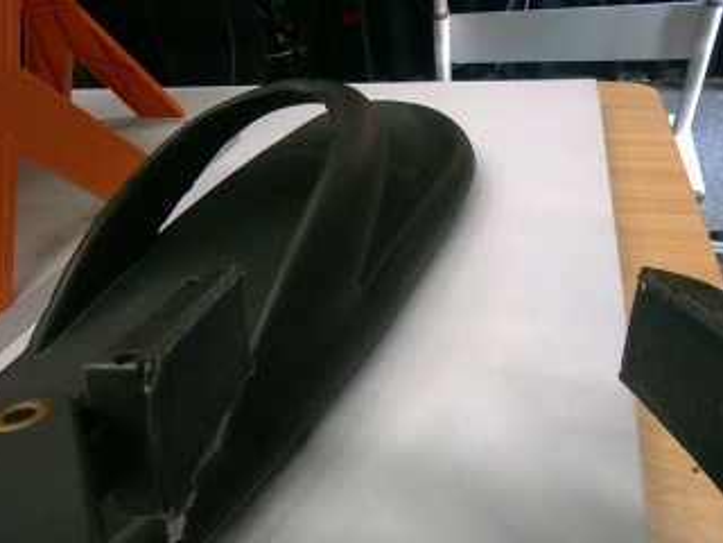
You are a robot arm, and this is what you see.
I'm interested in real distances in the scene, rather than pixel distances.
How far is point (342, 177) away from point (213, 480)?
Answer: 9.5 cm.
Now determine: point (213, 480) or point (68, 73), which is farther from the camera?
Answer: Point (68, 73).
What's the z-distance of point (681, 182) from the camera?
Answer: 26.2 cm.
